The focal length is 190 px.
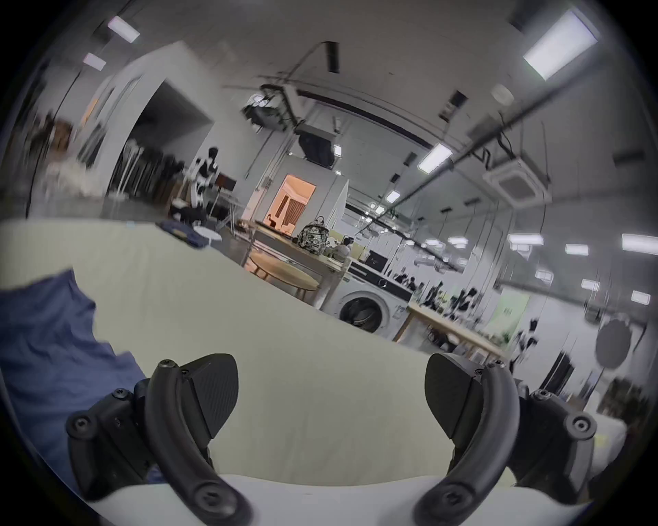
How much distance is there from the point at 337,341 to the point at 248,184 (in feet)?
19.968

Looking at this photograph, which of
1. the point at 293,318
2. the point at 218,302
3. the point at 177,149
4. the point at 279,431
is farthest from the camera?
the point at 177,149

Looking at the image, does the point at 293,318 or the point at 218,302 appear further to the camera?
the point at 293,318

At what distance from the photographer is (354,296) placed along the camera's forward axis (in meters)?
1.485

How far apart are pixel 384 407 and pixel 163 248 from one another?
2.836 feet

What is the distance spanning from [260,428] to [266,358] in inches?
7.59

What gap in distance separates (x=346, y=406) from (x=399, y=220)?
775.8cm

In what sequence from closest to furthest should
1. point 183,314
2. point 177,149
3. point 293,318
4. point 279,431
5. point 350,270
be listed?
1. point 279,431
2. point 183,314
3. point 293,318
4. point 350,270
5. point 177,149

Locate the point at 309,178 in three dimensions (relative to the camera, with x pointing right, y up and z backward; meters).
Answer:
(-0.671, 2.894, -6.260)

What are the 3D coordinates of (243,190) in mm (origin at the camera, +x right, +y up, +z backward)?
(-2701, 2311, -5506)

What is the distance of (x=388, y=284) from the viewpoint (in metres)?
1.470

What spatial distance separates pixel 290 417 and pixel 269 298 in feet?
1.716

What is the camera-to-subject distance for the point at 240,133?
431.1 centimetres

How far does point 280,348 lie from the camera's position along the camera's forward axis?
19.29 inches

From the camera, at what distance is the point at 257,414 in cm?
26.0

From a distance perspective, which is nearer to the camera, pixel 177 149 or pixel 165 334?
pixel 165 334

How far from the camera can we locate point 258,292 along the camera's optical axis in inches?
29.27

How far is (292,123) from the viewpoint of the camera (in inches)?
194.83

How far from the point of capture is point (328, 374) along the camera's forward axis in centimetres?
49.3

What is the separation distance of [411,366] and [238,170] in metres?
6.350

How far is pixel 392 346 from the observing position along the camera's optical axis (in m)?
1.101

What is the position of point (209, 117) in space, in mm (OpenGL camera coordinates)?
(-2760, 3367, -3087)

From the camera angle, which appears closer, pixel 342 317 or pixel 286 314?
pixel 286 314
